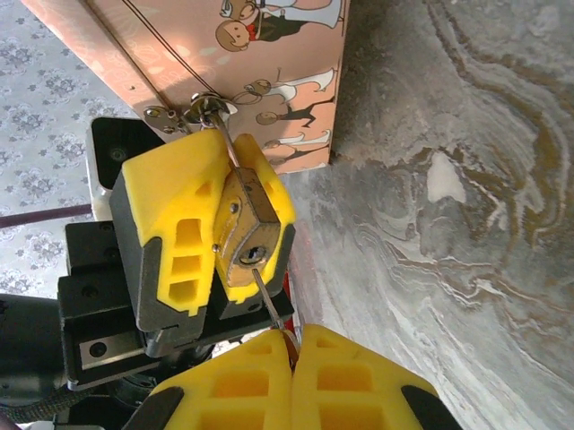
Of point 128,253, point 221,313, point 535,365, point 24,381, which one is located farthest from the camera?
point 24,381

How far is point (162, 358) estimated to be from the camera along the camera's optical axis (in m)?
0.164

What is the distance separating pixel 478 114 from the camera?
0.319ft

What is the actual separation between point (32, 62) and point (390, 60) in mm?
717

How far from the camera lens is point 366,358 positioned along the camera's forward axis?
2.88 inches

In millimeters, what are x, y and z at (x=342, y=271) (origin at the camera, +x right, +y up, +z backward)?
(40, -42, -261)

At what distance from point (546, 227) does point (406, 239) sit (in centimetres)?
7.1

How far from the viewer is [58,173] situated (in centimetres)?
62.9

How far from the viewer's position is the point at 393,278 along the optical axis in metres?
0.170

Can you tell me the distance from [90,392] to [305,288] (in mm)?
267

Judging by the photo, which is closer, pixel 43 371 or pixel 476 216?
pixel 476 216

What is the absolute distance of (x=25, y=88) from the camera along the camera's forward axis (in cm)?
61.6

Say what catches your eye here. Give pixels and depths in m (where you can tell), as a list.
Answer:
- pink tin (234, 46)
- marbled worktop (448, 225): 0.119 m
- padlock (243, 228): 0.105 m
- latch (171, 116): 0.130 m
- key (266, 296)

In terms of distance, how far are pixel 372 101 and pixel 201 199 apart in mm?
100

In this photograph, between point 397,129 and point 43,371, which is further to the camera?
point 43,371

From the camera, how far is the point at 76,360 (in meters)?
0.132

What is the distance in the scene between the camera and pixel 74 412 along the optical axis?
0.212m

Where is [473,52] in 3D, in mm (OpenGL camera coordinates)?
(51, 45, -96)
